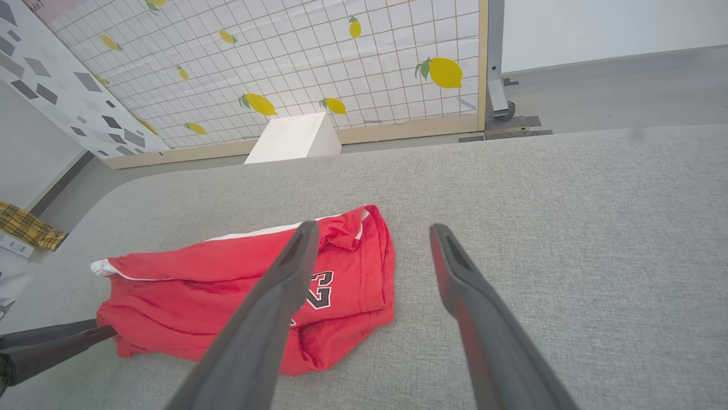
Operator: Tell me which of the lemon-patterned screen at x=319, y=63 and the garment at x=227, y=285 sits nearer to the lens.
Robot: That would be the garment.
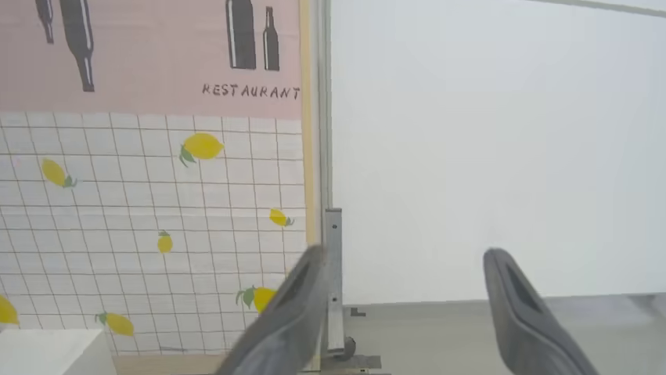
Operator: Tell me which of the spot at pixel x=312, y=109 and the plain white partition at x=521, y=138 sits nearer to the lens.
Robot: That would be the spot at pixel x=312, y=109.
